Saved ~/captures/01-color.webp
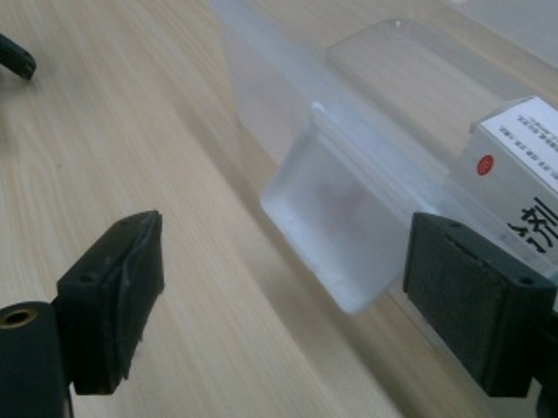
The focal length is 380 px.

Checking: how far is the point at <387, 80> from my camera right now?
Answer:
29.0 cm
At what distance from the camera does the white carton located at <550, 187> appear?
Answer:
12.7 cm
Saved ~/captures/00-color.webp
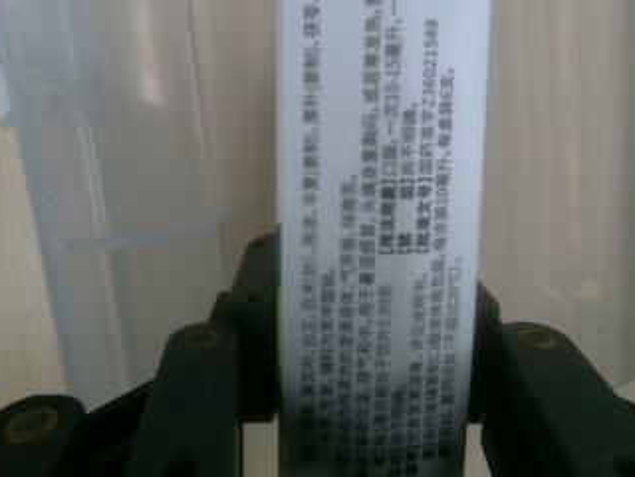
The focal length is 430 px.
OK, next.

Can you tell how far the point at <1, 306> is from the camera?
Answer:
17.1 cm
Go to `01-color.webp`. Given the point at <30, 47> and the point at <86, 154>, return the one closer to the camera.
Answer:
The point at <86, 154>
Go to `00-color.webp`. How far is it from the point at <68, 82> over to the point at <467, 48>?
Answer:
15.0 cm
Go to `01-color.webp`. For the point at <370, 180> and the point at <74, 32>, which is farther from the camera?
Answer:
The point at <74, 32>
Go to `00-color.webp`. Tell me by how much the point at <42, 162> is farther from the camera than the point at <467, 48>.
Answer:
10.1 cm
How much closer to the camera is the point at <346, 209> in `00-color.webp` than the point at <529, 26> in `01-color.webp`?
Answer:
24.9 cm
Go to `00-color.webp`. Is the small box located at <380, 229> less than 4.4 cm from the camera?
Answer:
No
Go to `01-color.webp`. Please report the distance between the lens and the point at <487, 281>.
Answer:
7.5 cm
